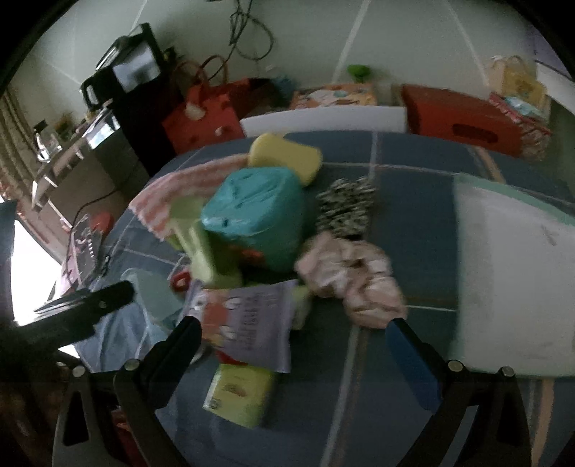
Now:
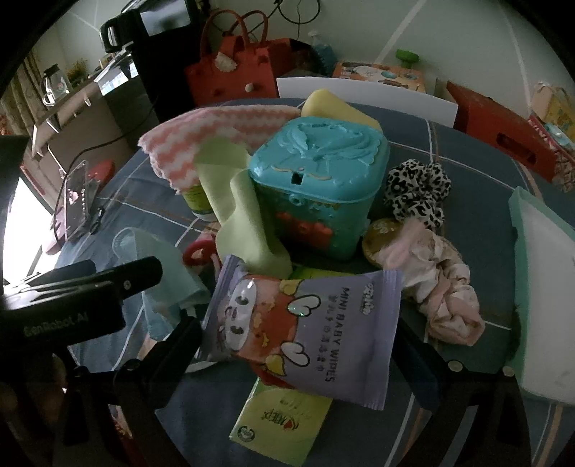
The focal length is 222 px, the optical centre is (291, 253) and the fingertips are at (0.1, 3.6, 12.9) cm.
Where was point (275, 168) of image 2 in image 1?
[214, 217]
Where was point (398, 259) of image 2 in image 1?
[306, 267]
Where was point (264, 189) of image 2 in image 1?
[212, 232]
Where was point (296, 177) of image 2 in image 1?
[225, 222]
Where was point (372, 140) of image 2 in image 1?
[278, 182]
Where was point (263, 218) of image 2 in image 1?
[214, 251]
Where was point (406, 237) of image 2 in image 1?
[314, 248]
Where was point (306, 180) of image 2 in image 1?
[230, 223]
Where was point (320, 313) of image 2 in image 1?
[240, 307]
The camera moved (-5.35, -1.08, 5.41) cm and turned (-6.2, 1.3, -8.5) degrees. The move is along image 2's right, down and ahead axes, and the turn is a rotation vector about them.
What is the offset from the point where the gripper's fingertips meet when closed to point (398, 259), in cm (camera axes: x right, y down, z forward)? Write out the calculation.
In image 1: (306, 267)
Lens distortion: too large to triangulate
Depth: about 12.1 cm
Right of the camera: about 6.4 cm
Down from the camera: about 0.4 cm
Offset = (right, down, depth) - fingertips = (6.4, 0.4, 12.1) - (0.1, 3.6, 12.9) = (6.3, -3.2, -0.8) cm
Between the fingers? no
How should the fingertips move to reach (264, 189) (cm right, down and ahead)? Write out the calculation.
In image 1: (212, 232)
Lens distortion: too large to triangulate
Depth: about 12.7 cm
Right of the camera = (x - centre x) * depth / focal length = (264 - 291) * 12.7 / 222 = -1.5 cm
Down from the camera = (y - centre y) * depth / focal length = (189 - 253) * 12.7 / 222 = -3.7 cm
Offset = (right, down, depth) - fingertips = (-1.5, -3.7, 12.7) - (0.1, 3.6, 12.9) = (-1.6, -7.3, -0.2) cm
Between the fingers? no
